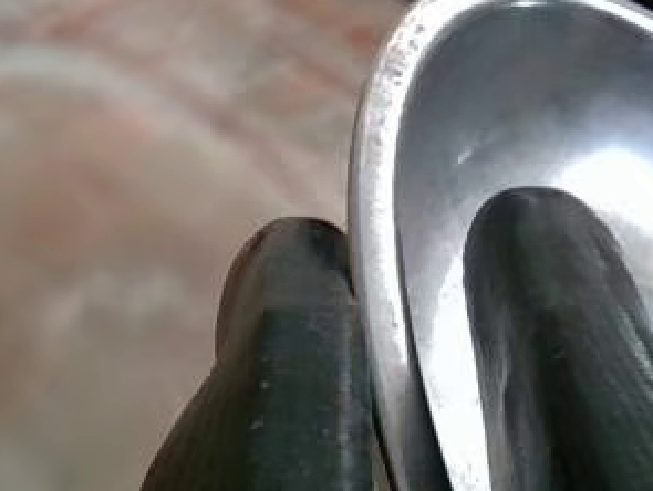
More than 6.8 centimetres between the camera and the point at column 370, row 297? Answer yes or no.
Yes.
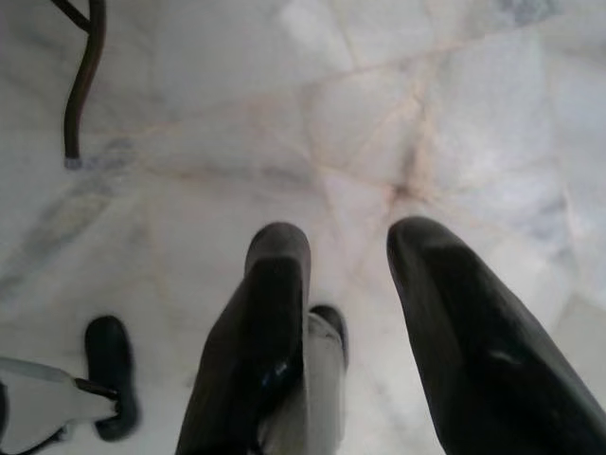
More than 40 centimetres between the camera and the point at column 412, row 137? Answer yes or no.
Yes.
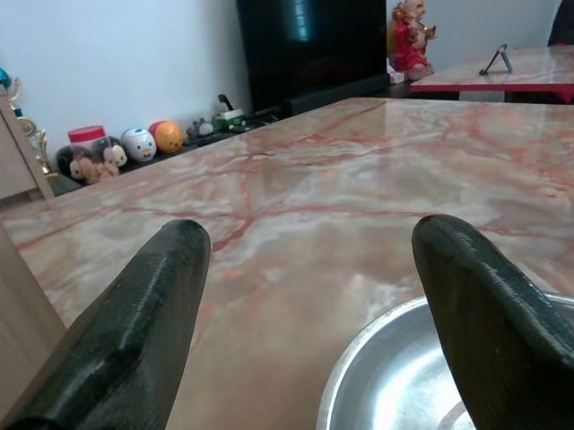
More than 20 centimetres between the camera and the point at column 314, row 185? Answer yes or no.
Yes.
